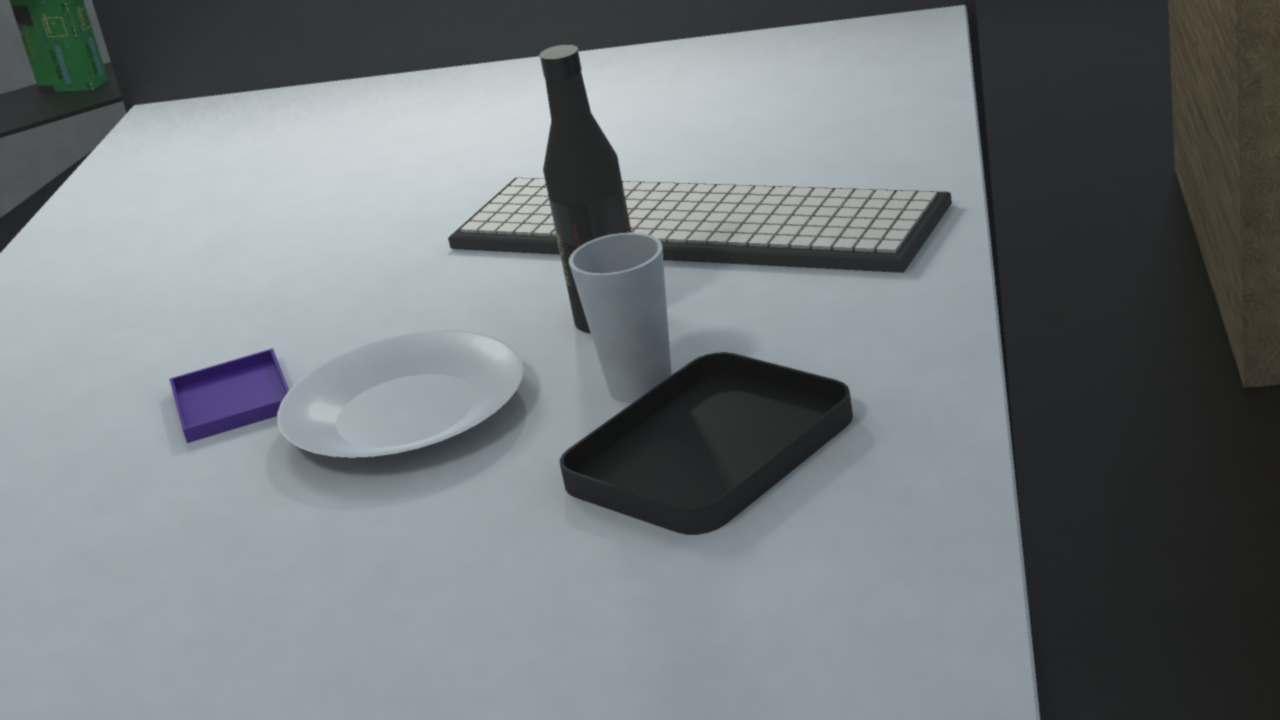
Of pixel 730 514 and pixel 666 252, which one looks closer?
pixel 730 514

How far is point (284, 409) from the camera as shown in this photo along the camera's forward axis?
150.9 centimetres

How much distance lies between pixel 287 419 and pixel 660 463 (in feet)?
1.015

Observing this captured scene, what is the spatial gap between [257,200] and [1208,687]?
1.253 meters

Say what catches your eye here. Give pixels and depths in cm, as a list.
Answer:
- tray (229, 395): 158.5 cm
- keyboard (732, 223): 168.3 cm

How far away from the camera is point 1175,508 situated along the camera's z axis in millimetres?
2661

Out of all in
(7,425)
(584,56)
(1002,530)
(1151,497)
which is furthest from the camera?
(1151,497)

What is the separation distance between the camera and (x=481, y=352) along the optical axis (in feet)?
5.087

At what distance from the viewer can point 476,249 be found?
5.780ft

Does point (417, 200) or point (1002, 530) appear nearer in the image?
point (1002, 530)

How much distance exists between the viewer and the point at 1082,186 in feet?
11.836

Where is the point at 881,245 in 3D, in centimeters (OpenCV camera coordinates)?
(19.8, -9.4, 159.7)

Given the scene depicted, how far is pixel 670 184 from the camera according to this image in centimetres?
178.1

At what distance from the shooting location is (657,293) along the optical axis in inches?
56.35

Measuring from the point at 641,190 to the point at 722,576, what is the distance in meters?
0.610

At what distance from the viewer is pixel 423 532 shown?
4.451ft

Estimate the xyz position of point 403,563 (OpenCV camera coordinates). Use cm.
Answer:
(-16.1, 13.8, 132.6)

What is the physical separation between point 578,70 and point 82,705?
0.595m
